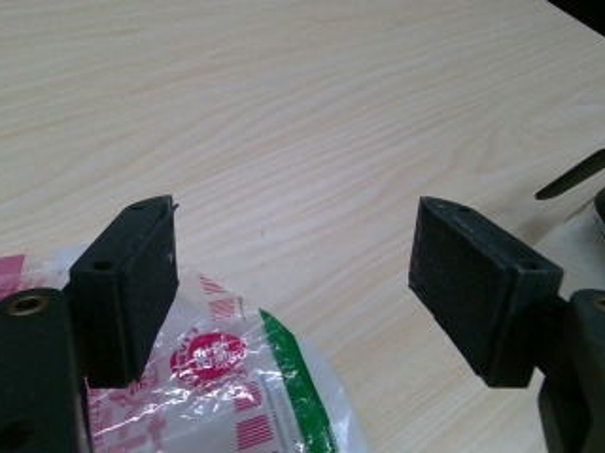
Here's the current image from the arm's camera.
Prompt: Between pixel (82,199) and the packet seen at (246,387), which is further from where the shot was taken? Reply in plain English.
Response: Pixel (82,199) is more distant.

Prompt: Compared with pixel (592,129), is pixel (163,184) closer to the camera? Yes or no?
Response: yes

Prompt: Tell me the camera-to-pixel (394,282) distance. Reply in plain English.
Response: I'd say 9.4 inches.

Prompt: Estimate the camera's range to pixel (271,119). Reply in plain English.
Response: Its depth is about 11.6 inches.

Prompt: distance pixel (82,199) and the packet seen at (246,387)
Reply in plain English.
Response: Straight line: 5.8 inches.

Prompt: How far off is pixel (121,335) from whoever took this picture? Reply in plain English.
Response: Depth: 2.8 inches.

